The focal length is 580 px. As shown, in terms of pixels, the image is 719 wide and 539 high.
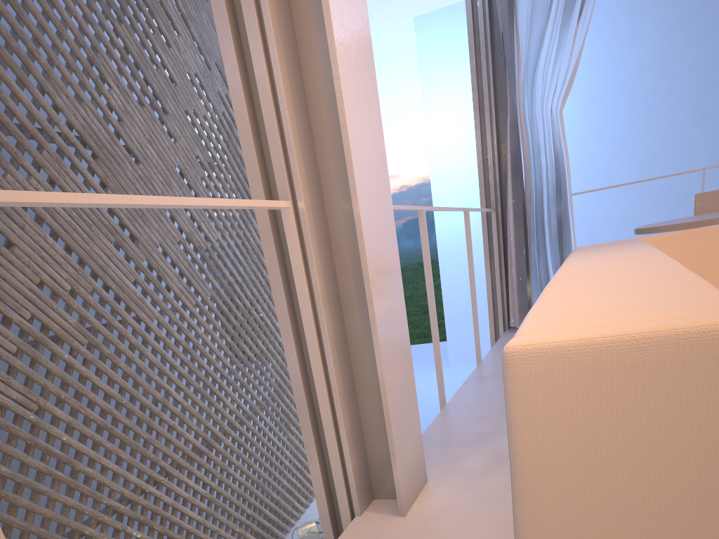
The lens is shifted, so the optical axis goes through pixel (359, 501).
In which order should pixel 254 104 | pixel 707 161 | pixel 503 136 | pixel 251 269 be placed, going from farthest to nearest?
pixel 707 161, pixel 251 269, pixel 503 136, pixel 254 104

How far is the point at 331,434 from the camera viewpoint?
929mm

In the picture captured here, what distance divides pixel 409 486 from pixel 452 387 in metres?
7.02

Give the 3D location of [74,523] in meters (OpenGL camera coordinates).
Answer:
(-1.14, -0.09, -2.32)

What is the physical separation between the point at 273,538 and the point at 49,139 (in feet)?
8.30

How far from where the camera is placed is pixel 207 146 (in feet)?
11.4

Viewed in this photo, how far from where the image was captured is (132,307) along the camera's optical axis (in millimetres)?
2731

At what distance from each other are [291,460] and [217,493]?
1039 mm

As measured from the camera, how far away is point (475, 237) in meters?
8.10

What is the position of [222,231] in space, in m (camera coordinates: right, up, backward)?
(-0.85, 1.68, -3.60)

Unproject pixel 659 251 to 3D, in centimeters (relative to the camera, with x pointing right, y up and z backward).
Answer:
(34, 28, -65)

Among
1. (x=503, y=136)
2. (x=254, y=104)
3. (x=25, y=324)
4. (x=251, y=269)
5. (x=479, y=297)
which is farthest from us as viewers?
(x=479, y=297)

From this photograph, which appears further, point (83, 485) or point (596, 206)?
point (596, 206)

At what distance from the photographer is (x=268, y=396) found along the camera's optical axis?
4265mm

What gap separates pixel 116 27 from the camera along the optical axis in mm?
2723

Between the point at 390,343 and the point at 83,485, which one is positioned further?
the point at 83,485

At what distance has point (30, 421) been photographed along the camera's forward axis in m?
2.16

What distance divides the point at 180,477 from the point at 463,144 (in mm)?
6948

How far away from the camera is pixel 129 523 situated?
2.73 metres

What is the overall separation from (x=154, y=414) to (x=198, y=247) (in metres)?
1.09

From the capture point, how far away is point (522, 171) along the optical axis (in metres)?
2.24

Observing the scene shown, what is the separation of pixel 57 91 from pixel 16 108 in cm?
29
